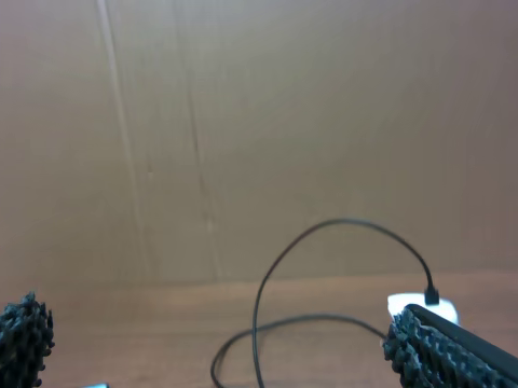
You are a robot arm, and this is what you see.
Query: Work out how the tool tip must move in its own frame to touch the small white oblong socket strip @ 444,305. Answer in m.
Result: 0.246 m right, 0.213 m down, 0.240 m forward
